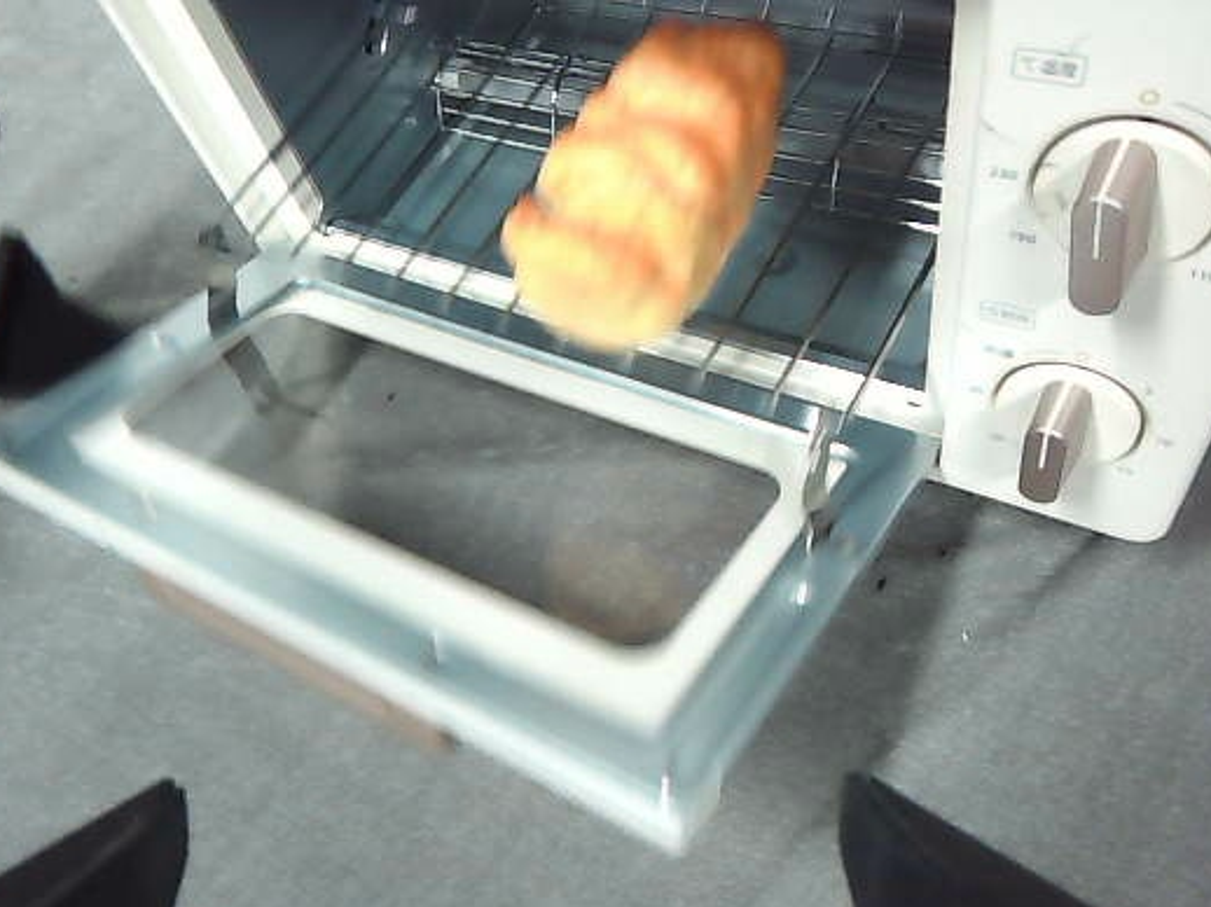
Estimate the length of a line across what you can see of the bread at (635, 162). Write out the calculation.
Real size ≈ 5.9 cm
Opposite edges: (575, 123), (740, 230)
Size in pixels = √((740 − 575)² + (230 − 123)²) = 197 px
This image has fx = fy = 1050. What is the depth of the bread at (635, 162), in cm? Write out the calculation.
Distance from the camera = focal length × real size ÷ size in pixels = 1050 × 5.9 ÷ 197 = 31.4 cm
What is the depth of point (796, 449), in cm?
35.2
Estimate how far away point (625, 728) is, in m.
0.287
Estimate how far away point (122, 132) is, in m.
0.619
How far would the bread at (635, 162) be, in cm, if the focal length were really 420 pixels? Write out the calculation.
Distance from the camera = focal length × real size ÷ size in pixels = 420 × 5.9 ÷ 197 = 12.6 cm
